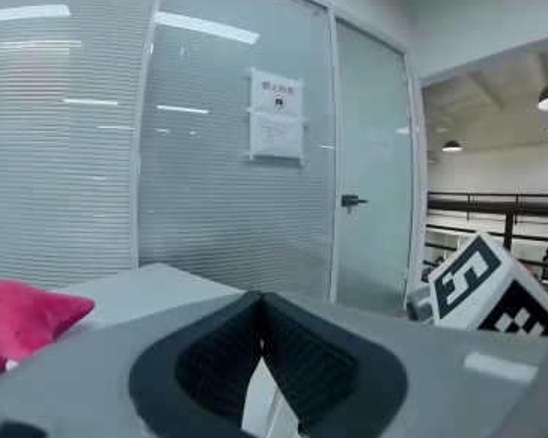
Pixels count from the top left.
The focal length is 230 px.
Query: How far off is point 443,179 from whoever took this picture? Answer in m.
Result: 3.04 metres
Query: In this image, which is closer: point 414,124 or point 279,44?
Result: point 279,44
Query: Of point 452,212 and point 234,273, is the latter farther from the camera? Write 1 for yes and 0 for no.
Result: 0
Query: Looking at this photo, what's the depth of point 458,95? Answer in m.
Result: 2.26 metres
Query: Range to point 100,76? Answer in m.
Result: 0.73 metres
